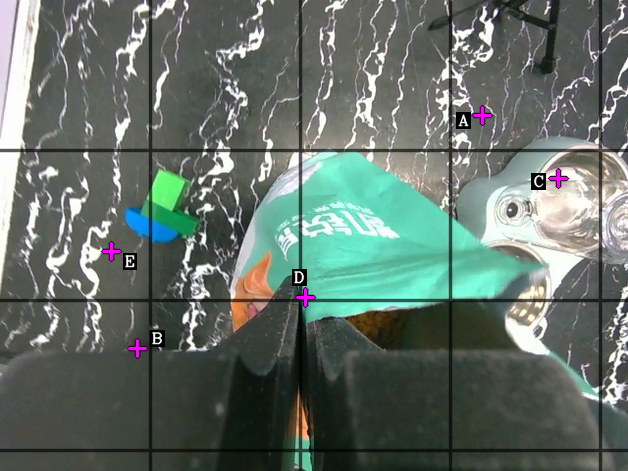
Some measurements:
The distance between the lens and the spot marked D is 11.4 centimeters.
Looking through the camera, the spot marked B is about 49.5 centimeters away.
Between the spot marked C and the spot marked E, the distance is 57.5 centimeters.
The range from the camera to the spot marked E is 47.7 centimeters.
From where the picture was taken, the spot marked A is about 49.4 centimeters away.
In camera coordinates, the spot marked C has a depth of 48.8 centimeters.
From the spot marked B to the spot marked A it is 53.9 centimeters.
